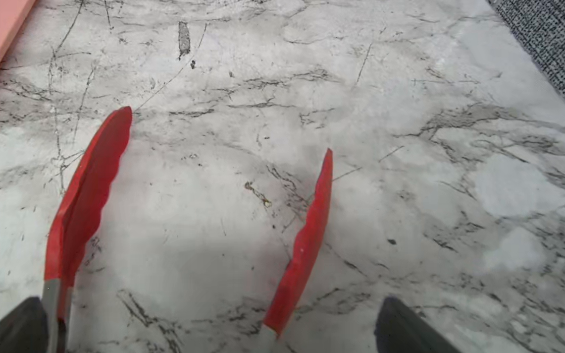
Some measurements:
Query: How far away from the viewer does point x=297, y=5 sit? (Unit: centimetres)
Result: 30.4 cm
Query: What's the camera-distance offset of point x=448, y=240 beyond point x=284, y=307? (Unit: centimetres)
Result: 4.3 cm
Query: Looking at this photo, what's the depth of point x=330, y=90? (Unit: centimetres)
Result: 25.4 cm
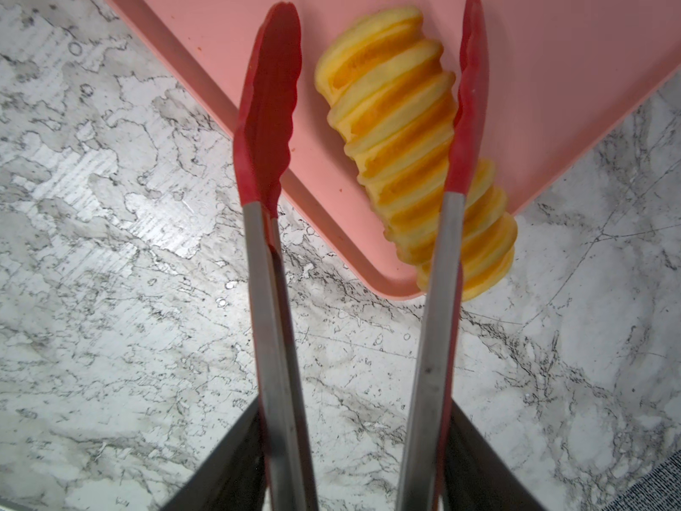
Query: How far away from the viewer does point x=177, y=408 sit? (Unit: centimetres)
Result: 21.0 cm
Query: What's the camera-distance offset of point x=645, y=449 beyond point x=436, y=61? (Unit: centimetres)
Result: 20.3 cm
Query: Looking at this photo, what's the depth of point x=607, y=142? (Unit: centimetres)
Result: 18.7 cm
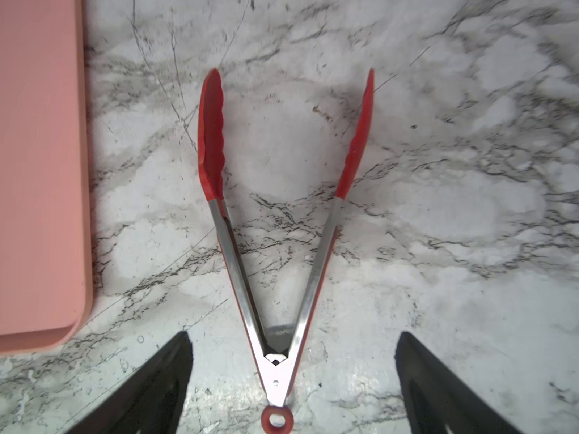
Query: How far away from the viewer does point x=259, y=220 sit? (Unit: centimetres)
Result: 19.8 cm
Query: What's the camera-distance offset of point x=176, y=203 beyond point x=412, y=356? (Unit: centimetres)
Result: 11.5 cm
Query: Looking at this photo, what's the depth of point x=345, y=26? (Unit: centimetres)
Result: 20.1 cm
